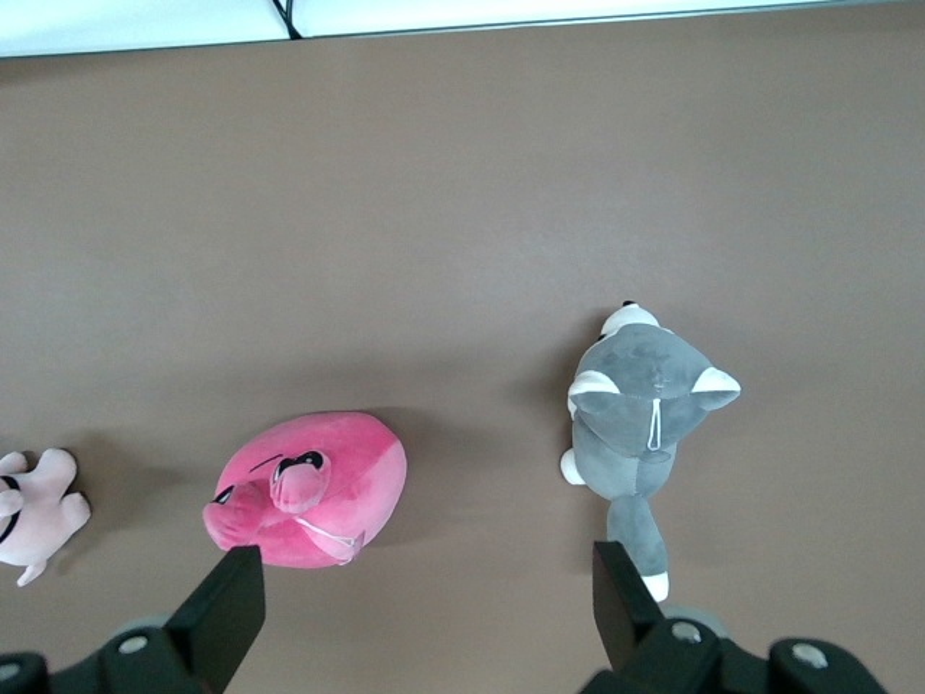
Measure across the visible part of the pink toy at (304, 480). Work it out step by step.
Actual size ≈ 14.1 cm
Endpoints: (304, 417), (304, 567)
Size in the image = 567 - 417 = 150 px
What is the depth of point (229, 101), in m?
0.60
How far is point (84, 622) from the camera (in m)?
0.65
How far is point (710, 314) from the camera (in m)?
0.60
